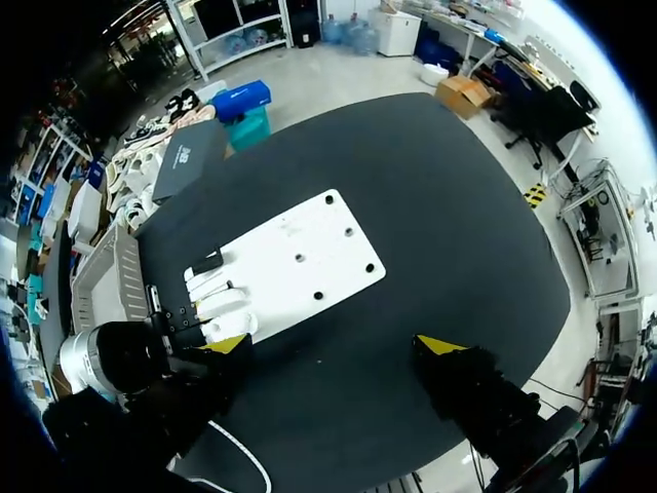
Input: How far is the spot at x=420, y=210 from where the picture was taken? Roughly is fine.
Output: Roughly 0.33 metres from the viewpoint.
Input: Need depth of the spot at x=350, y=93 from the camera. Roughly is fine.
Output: Around 1.43 metres.
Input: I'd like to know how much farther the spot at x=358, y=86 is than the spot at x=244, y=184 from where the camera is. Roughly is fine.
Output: 1.10 metres behind.
